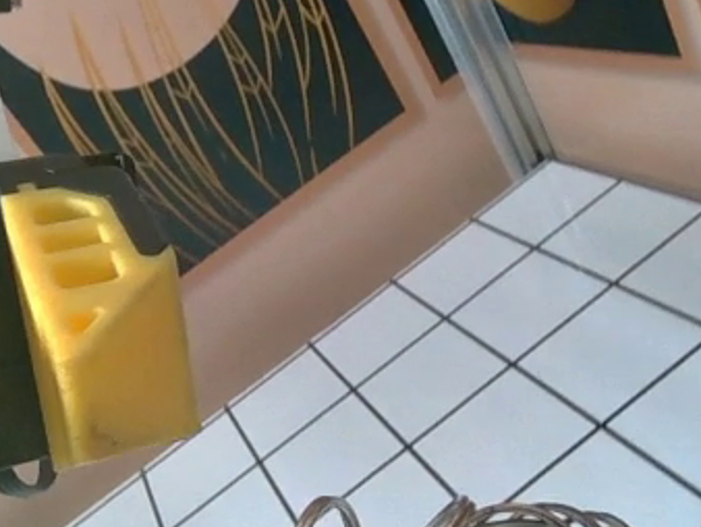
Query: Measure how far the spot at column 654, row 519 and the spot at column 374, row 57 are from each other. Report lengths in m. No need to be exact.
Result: 0.50 metres
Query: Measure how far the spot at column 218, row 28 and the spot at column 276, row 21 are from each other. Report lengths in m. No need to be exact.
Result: 0.05 metres
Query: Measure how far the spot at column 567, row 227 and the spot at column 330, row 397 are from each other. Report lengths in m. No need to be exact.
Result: 0.25 metres
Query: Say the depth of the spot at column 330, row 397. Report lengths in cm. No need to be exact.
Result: 70 centimetres
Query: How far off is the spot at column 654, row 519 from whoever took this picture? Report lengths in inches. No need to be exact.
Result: 18 inches
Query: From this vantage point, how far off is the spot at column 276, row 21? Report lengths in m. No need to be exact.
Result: 0.75 metres
